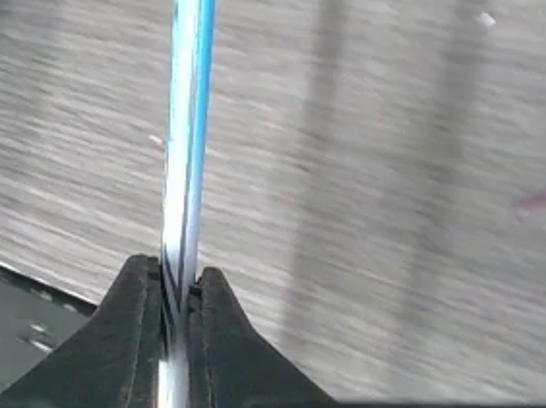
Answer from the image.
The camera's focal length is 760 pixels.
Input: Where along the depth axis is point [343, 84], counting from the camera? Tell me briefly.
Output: Close to 7.5 inches.
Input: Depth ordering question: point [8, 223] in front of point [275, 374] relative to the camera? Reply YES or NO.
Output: NO
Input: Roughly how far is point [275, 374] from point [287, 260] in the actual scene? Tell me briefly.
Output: I get 4.5 inches.
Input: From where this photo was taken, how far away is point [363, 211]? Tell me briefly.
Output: It's roughly 7.8 inches from the lens.
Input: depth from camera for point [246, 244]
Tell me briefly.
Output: Roughly 8.3 inches.
